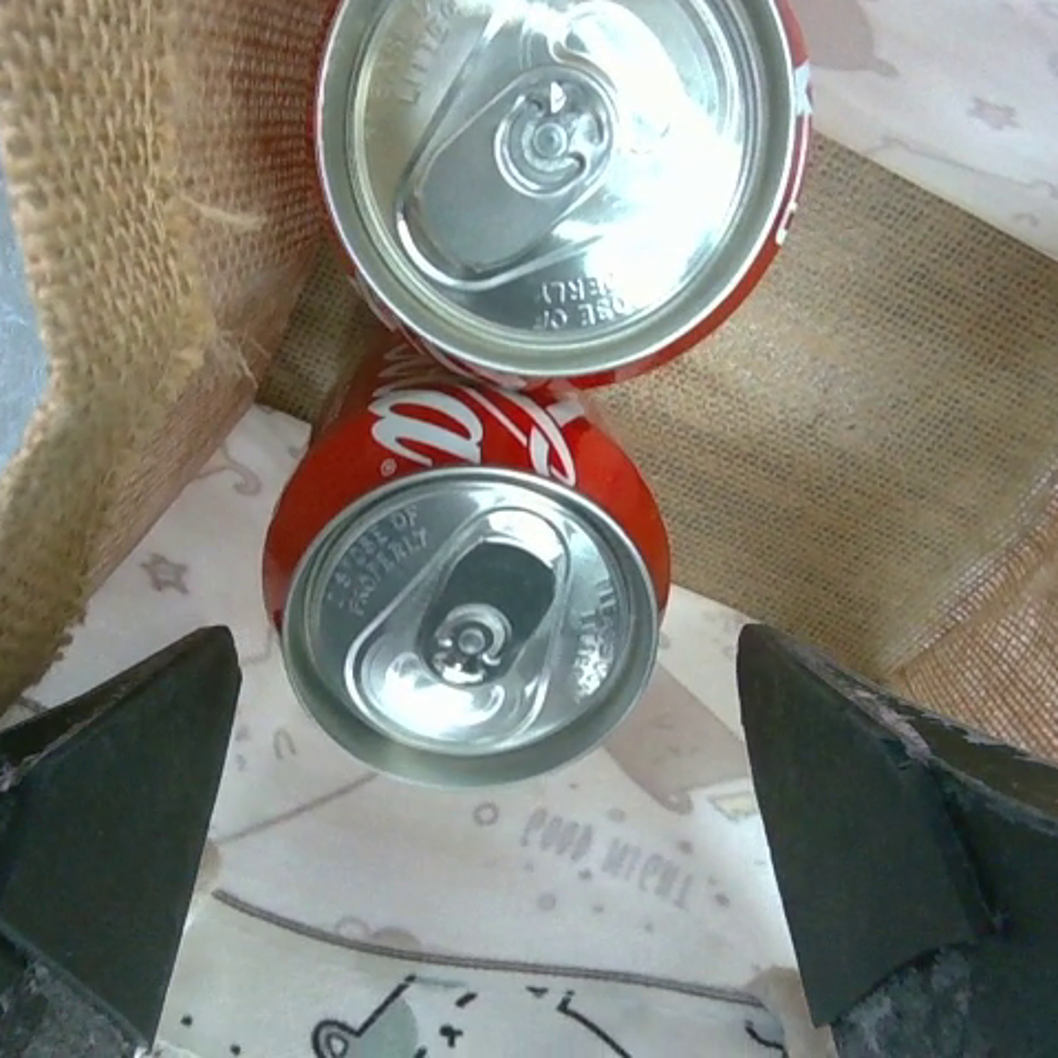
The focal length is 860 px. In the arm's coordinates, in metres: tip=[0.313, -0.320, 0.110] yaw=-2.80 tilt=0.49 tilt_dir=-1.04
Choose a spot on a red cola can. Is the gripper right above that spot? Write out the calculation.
Red cola can: pixel (563, 177)
Where the gripper would land: (482, 638)
Gap right in the picture ≈ 0.013 m
Gap up in the picture ≈ 0.074 m
Picture right, in the arm's axes = (cos(yaw), sin(yaw)) = (cos(-2.80), sin(-2.80)) = (-0.942, -0.335)
Picture up, in the arm's axes = (-sin(yaw), cos(yaw)) = (0.335, -0.942)
Move = gap right · picture right + gap up · picture up = 0.013 · (-0.942, -0.335) + 0.074 · (0.335, -0.942) = (0.013, -0.074) m
Target = tip + move = (0.313, -0.320) + (0.013, -0.074) = (0.326, -0.394) m
Distance to move = √(0.013² + (-0.074)²) = 0.075 m
Lined up (within 0.02 m)? 0.075 ≥ 0.02, so no
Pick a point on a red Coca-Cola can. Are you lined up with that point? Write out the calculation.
Red Coca-Cola can: pixel (466, 563)
Where the gripper would land: (482, 638)
Gap right in the picture ≈ 0.001 m
Gap up in the picture ≈ 0.025 m
Picture right, in the arm's axes = (cos(yaw), sin(yaw)) = (cos(-2.80), sin(-2.80)) = (-0.942, -0.335)
Picture up, in the arm's axes = (-sin(yaw), cos(yaw)) = (0.335, -0.942)
Move = gap right · picture right + gap up · picture up = 0.001 · (-0.942, -0.335) + 0.025 · (0.335, -0.942) = (0.007, -0.024) m
Target = tip + move = (0.313, -0.320) + (0.007, -0.024) = (0.320, -0.344) m
Distance to move = √(0.007² + (-0.024)²) = 0.025 m
Lined up (within 0.02 m)? 0.025 ≥ 0.02, so no
